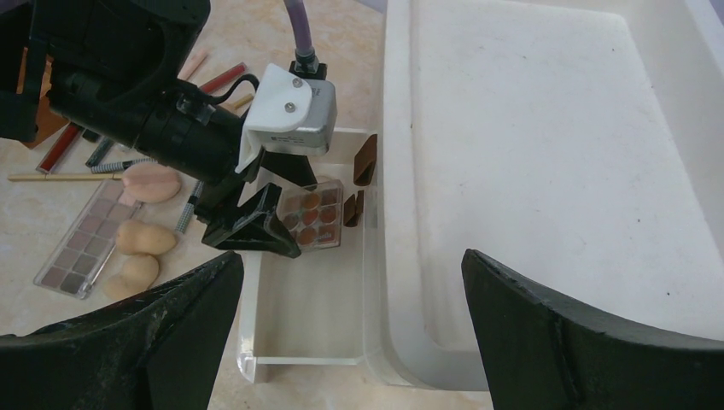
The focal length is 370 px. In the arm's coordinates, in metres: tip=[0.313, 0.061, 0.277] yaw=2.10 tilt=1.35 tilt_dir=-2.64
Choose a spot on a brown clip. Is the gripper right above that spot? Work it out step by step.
Brown clip: at (365, 158)
Spot straight below the gripper: (327, 344)
Gap right in the image ≈ 0.013 m
Gap up in the image ≈ 0.088 m
Image right, in the arm's axes = (cos(yaw), sin(yaw)) = (cos(2.10), sin(2.10)) = (-0.505, 0.863)
Image up, in the arm's axes = (-sin(yaw), cos(yaw)) = (-0.863, -0.505)
Move = gap right × image right + gap up × image up = 0.013 × (-0.505, 0.863) + 0.088 × (-0.863, -0.505) = (-0.083, -0.033) m
New position = tip + move = (0.313, 0.061) + (-0.083, -0.033) = (0.230, 0.028) m
Distance to move = √((-0.083)² + (-0.033)²) = 0.089 m
Lined up (within 0.02 m)? 0.089 ≥ 0.02, so no
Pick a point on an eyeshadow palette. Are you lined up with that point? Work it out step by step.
Eyeshadow palette: at (76, 260)
Spot straight below the gripper: (327, 344)
Gap right in the image ≈ -0.272 m
Gap up in the image ≈ 0.080 m
Image right, in the arm's axes = (cos(yaw), sin(yaw)) = (cos(2.10), sin(2.10)) = (-0.505, 0.863)
Image up, in the arm's axes = (-sin(yaw), cos(yaw)) = (-0.863, -0.505)
Move = gap right × image right + gap up × image up = -0.272 × (-0.505, 0.863) + 0.080 × (-0.863, -0.505) = (0.068, -0.275) m
New position = tip + move = (0.313, 0.061) + (0.068, -0.275) = (0.381, -0.214) m
Distance to move = √(0.068² + (-0.275)²) = 0.283 m
Lined up (within 0.02 m)? 0.283 ≥ 0.02, so no
